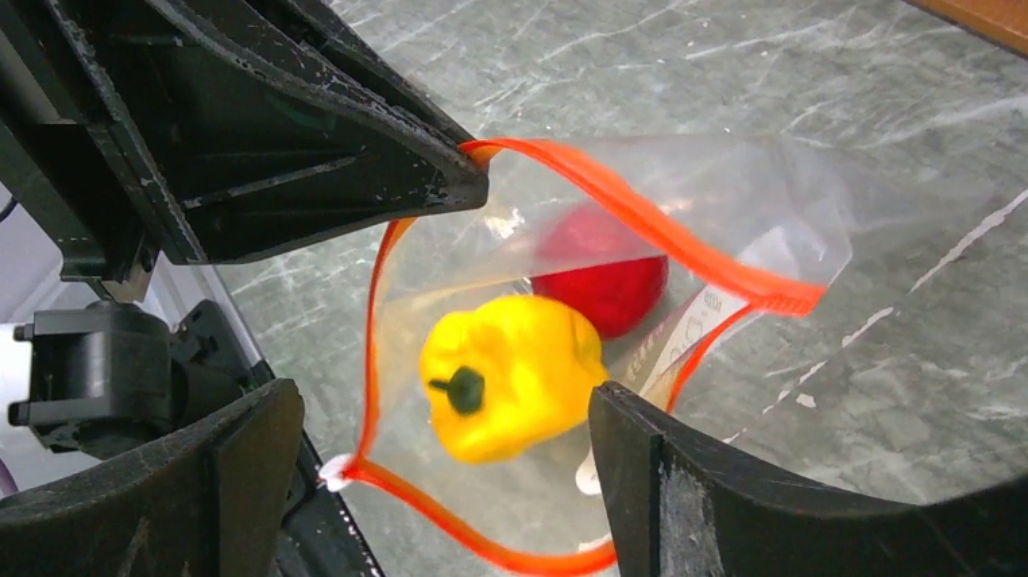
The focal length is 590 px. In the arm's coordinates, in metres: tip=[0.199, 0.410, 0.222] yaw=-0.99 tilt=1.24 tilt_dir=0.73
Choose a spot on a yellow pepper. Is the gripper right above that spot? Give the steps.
Yellow pepper: pixel (513, 371)
Spot straight below the gripper: (607, 467)
Error right in the picture: about -0.013 m
Error up in the picture: about 0.029 m
Picture right, in the arm's axes = (cos(yaw), sin(yaw)) = (cos(-0.99), sin(-0.99)) = (0.549, -0.836)
Picture up, in the arm's axes = (-sin(yaw), cos(yaw)) = (0.836, 0.549)
Move = error right * picture right + error up * picture up = -0.013 * (0.549, -0.836) + 0.029 * (0.836, 0.549) = (0.017, 0.027) m
Goal = tip + move = (0.199, 0.410) + (0.017, 0.027) = (0.216, 0.437) m
Distance to move = sqrt(0.017^2 + 0.027^2) = 0.032 m
Lined up (within 0.02 m)? 0.032 >= 0.02, so no
